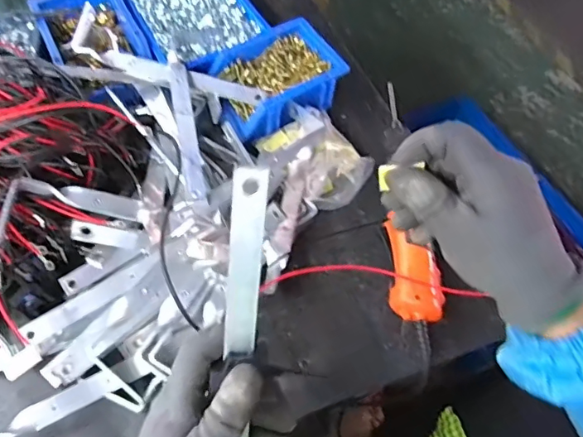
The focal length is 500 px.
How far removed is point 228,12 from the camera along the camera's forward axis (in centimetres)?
66.2

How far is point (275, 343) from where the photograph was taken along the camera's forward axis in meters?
0.500

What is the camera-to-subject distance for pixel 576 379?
329 mm

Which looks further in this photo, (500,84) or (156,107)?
(500,84)

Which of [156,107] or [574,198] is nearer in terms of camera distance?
[156,107]

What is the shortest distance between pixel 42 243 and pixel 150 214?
112mm

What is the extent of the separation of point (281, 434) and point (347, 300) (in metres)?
0.206

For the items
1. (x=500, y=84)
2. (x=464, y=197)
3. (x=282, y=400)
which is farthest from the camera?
(x=500, y=84)

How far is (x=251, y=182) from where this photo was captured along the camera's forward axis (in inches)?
11.38

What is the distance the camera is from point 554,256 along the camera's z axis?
33.7 cm

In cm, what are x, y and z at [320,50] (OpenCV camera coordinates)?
(3.2, -20.5, 62.4)

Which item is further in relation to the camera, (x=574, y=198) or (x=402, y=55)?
(x=402, y=55)

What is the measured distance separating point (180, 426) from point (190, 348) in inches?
1.88

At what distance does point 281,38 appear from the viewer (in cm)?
62.9

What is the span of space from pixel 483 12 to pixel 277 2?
4.923ft

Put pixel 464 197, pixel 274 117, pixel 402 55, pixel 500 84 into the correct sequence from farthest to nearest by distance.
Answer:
pixel 402 55 → pixel 500 84 → pixel 274 117 → pixel 464 197

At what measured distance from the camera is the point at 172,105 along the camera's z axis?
0.563 meters

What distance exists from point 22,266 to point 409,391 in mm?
736

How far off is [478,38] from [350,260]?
1.636m

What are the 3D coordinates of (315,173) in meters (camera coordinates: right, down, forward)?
(0.025, -0.051, 0.577)

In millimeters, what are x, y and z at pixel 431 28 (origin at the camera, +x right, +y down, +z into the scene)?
(511, -712, 1967)

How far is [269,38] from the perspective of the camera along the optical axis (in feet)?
2.057

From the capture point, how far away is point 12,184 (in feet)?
1.398
